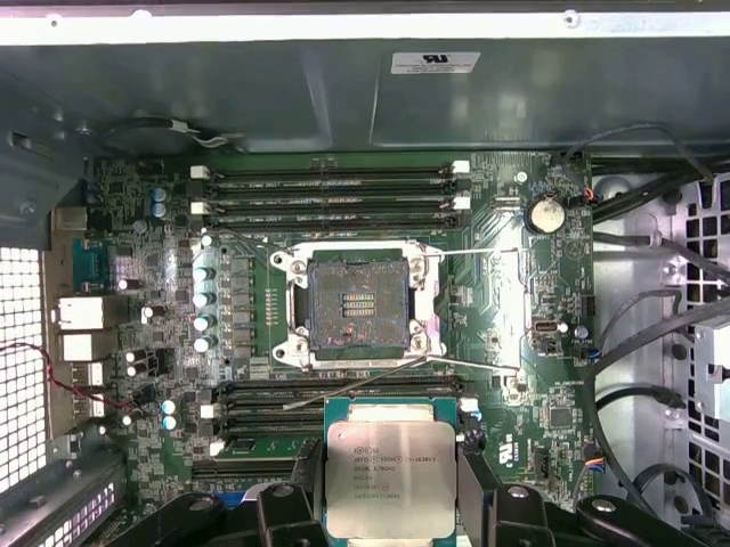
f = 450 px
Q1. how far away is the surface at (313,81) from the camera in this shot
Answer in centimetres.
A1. About 17.1 centimetres

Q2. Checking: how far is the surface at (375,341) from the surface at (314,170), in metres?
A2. About 0.108 metres

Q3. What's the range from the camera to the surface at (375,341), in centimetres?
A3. About 27.0 centimetres

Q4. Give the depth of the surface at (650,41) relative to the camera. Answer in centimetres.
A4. About 12.9 centimetres

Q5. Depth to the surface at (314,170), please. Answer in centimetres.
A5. About 26.9 centimetres

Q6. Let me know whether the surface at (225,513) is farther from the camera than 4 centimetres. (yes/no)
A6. Yes

